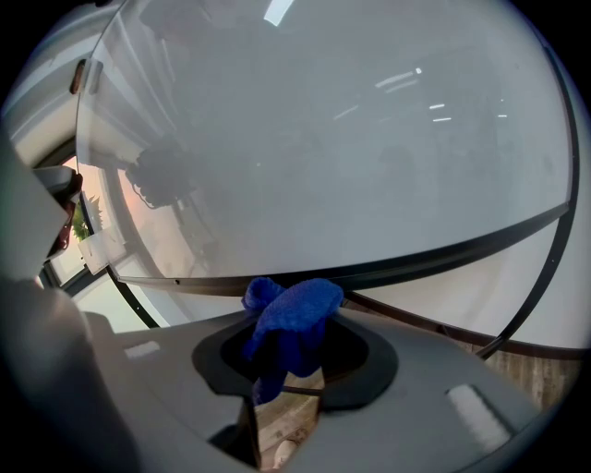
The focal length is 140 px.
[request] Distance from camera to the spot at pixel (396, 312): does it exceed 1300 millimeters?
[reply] no
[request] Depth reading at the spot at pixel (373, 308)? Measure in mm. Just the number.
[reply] 832
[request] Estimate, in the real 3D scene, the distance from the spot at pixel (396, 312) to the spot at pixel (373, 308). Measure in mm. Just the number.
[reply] 160
